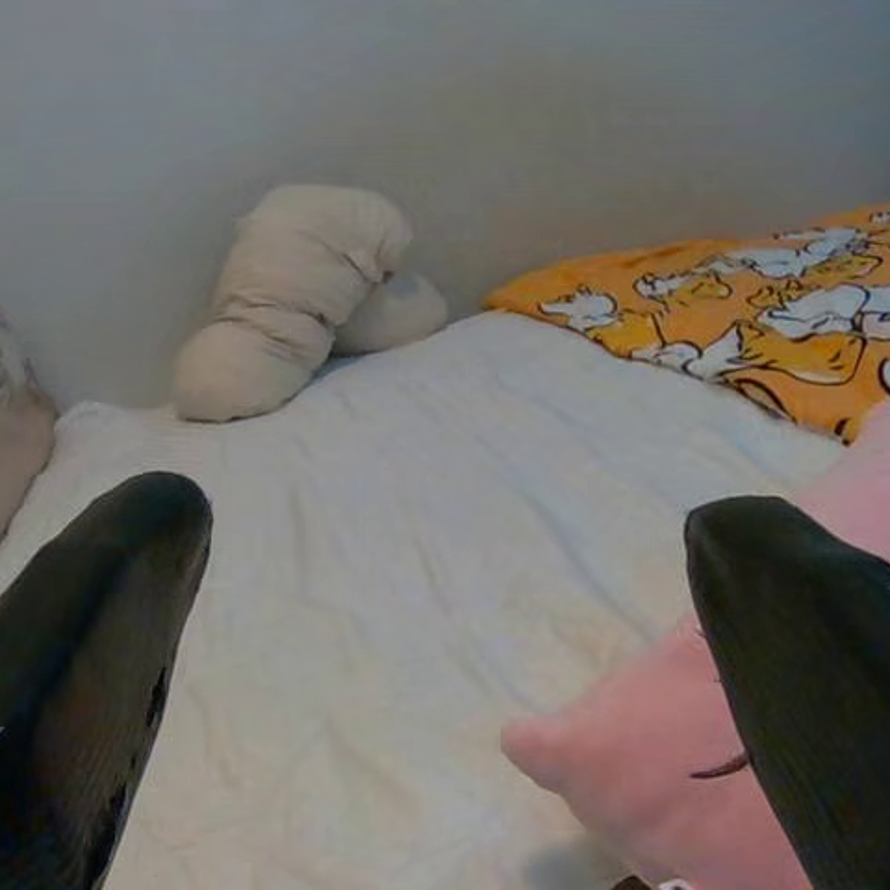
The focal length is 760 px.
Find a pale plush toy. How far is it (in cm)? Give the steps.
Position in the image: (312, 286)
Endpoints: (188, 341), (411, 233)
Apparent size = √((411 - 188)² + (341 - 233)²) = 248 px
Physical size ≈ 35.4 cm
Depth = focal length · physical size / apparent size = 760 · 35.4 / 248 = 108.5 cm
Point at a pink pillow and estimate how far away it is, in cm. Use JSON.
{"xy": [622, 751], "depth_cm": 26.3}
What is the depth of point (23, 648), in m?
0.063
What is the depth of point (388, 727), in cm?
43.8
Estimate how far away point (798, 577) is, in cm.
7.7
